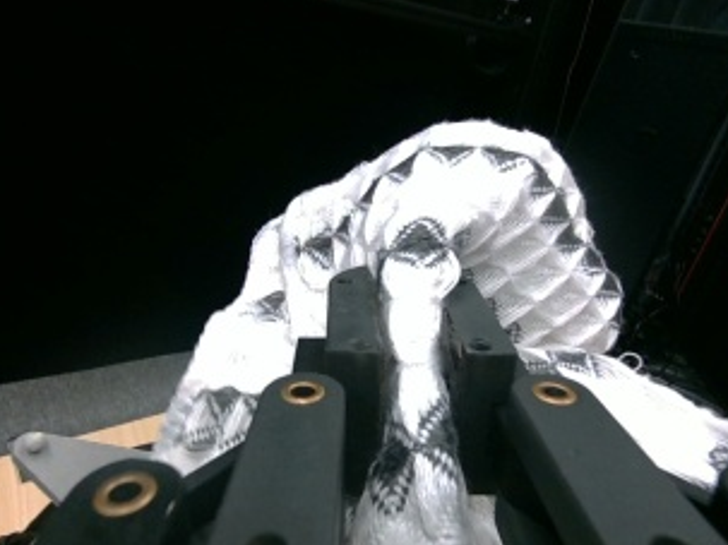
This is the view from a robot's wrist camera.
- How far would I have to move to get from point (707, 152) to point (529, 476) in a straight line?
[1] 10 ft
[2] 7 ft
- [2] 7 ft
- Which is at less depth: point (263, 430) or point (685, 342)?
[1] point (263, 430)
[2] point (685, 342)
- [1] point (263, 430)
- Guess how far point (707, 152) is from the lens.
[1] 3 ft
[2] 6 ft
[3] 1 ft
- [2] 6 ft
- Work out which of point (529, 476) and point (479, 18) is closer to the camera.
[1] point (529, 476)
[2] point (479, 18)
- [1] point (529, 476)
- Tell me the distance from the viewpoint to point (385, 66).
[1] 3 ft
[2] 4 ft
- [2] 4 ft
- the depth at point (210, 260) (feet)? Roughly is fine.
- 4 ft
